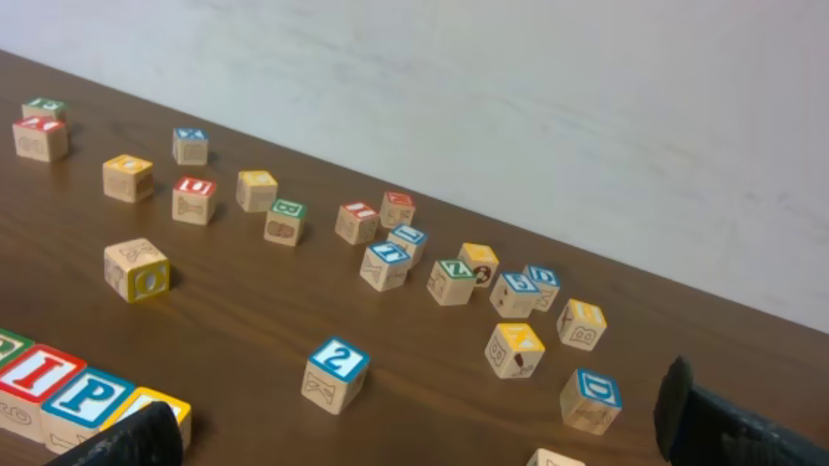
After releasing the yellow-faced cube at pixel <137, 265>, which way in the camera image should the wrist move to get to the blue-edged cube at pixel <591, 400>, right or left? right
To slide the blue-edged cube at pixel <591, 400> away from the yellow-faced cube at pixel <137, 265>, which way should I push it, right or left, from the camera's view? right
